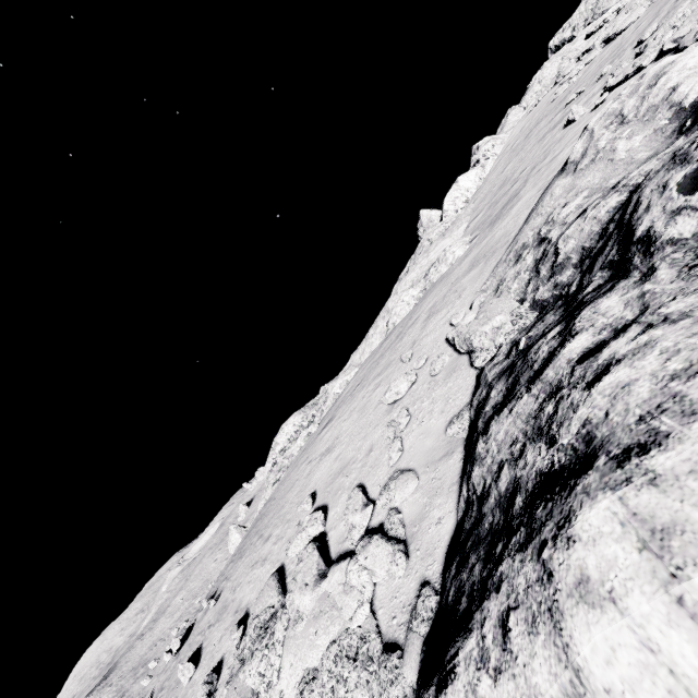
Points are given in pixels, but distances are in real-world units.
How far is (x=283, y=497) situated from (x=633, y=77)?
66.7ft

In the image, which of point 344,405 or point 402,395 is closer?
point 402,395

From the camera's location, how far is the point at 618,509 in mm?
2240

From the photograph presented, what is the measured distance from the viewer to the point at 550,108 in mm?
21328

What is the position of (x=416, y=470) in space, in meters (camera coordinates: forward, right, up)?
(7.08, 1.36, -2.47)

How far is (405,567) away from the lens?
5.41 meters

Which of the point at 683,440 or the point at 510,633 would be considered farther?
the point at 510,633

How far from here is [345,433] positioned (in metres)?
11.8

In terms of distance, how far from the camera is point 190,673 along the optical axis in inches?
359

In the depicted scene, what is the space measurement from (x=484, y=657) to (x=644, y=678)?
142cm

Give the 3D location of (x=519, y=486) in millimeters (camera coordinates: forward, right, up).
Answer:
(3502, 1713, -1384)

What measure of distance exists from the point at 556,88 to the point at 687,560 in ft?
106

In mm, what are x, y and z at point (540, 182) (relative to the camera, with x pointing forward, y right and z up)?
(12633, 6928, 6020)

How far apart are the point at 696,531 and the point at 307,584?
641 centimetres

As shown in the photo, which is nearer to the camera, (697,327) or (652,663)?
(652,663)

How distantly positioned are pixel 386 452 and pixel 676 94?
9239 millimetres

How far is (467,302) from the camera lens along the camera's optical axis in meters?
10.6

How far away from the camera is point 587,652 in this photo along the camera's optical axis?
209 centimetres

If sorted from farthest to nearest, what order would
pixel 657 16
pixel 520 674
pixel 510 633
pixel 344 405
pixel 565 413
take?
1. pixel 657 16
2. pixel 344 405
3. pixel 565 413
4. pixel 510 633
5. pixel 520 674

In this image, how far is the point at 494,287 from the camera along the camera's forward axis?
9.46 metres

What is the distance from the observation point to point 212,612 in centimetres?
1128

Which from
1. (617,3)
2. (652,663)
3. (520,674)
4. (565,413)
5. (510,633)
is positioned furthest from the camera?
(617,3)

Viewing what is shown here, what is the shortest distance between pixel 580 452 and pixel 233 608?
1093cm
